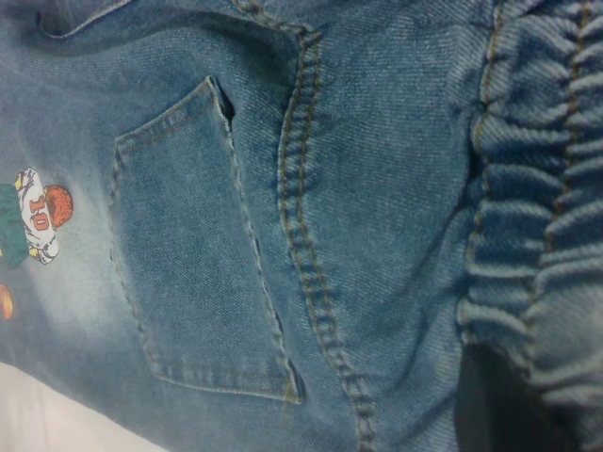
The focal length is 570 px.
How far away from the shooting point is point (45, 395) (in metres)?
0.407

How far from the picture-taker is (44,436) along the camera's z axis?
0.423 metres

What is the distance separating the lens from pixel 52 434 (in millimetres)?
411

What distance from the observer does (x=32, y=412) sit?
0.433m
